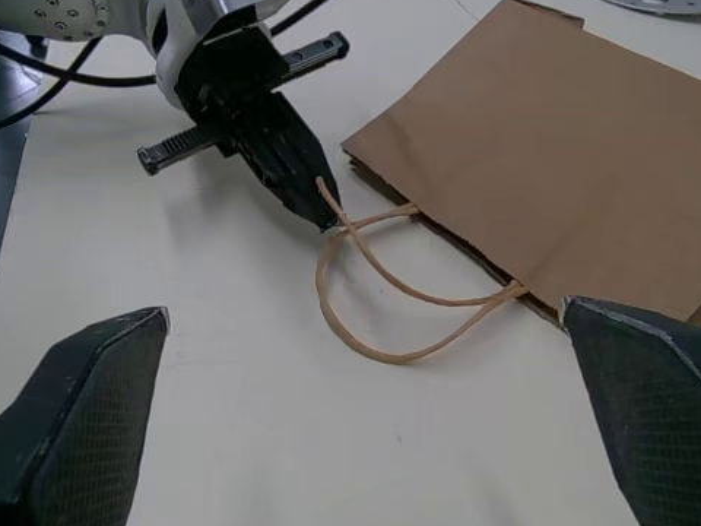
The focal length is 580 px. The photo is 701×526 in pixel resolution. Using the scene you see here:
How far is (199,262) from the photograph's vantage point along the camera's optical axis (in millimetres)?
316

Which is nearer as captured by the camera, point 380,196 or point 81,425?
point 81,425

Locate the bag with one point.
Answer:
(612, 171)

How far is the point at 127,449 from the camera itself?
0.264 feet

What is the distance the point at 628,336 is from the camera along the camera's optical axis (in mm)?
86

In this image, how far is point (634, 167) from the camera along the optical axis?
33.5 centimetres

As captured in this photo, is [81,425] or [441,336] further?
[441,336]

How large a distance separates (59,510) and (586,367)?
83 mm

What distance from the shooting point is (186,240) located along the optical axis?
0.327 meters

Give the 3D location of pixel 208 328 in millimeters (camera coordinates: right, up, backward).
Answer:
(-72, -33, -286)

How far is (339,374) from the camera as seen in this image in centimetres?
27.5

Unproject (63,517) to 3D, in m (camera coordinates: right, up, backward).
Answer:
(-0.031, -0.028, -0.060)

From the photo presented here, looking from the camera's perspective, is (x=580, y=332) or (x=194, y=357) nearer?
(x=580, y=332)

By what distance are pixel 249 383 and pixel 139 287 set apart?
0.085m

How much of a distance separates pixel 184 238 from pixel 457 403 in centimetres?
17.5

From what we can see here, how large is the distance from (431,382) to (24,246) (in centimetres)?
23.7

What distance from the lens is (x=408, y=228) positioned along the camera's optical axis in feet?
1.141

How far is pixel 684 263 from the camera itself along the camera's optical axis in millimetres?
302
